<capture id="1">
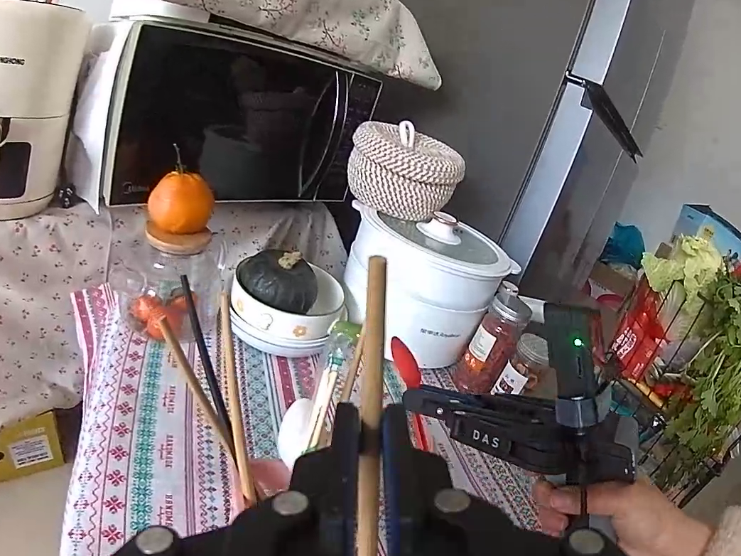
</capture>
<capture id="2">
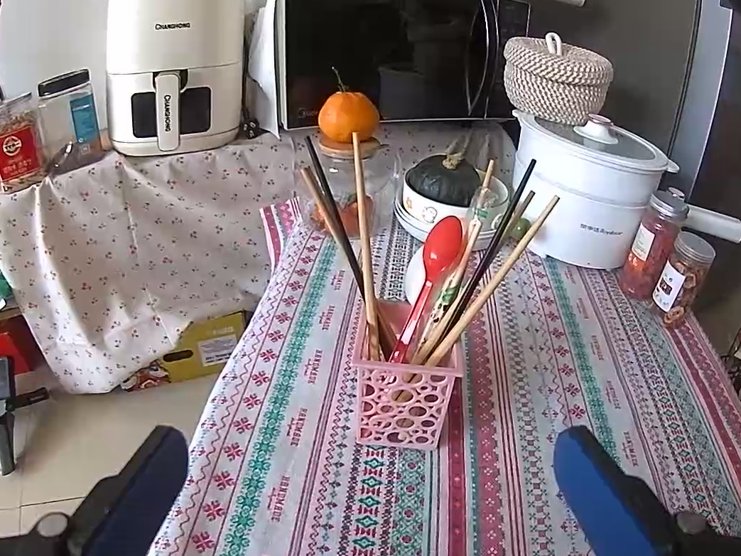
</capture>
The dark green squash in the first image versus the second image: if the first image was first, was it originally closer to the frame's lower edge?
Yes.
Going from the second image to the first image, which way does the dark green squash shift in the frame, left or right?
Left.
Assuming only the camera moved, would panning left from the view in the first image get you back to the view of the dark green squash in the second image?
Yes.
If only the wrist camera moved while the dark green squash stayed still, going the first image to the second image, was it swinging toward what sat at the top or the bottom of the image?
The bottom.
